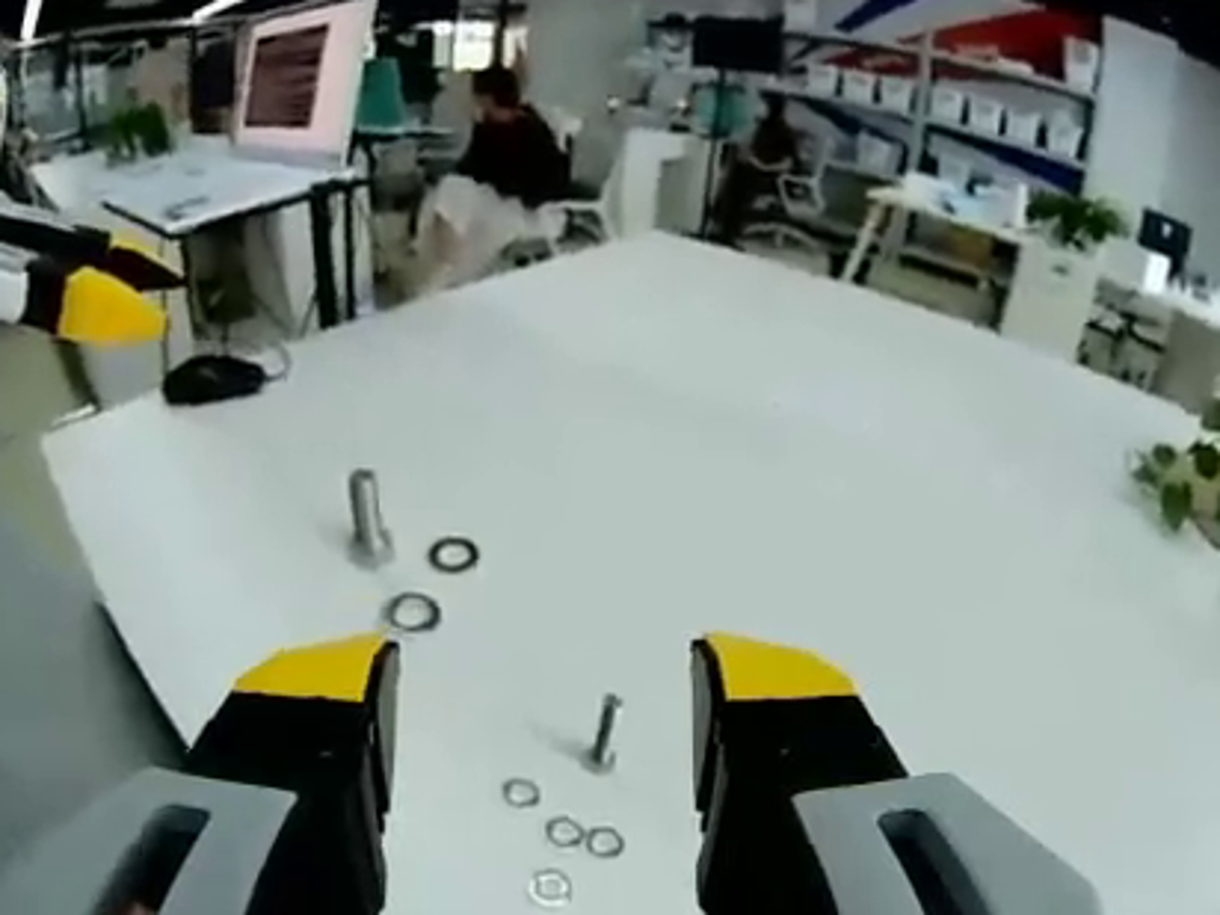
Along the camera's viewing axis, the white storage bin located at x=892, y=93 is 162.8 inches out.
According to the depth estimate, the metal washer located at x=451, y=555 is 16.6 inches from the camera.
